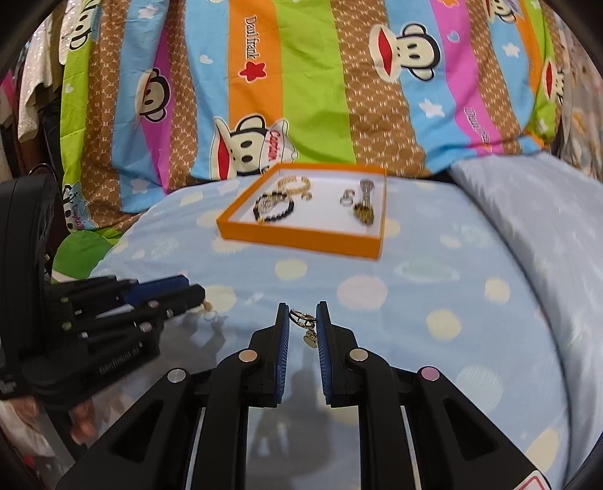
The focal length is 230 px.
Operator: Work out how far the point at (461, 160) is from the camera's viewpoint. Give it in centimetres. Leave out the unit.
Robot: 36
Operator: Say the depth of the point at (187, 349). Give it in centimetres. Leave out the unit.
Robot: 19
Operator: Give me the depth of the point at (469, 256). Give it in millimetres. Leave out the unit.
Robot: 228
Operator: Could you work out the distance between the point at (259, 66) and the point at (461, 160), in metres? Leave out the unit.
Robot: 0.51
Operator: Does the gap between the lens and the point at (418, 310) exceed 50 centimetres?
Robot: No
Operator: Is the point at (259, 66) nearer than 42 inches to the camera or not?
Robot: Yes
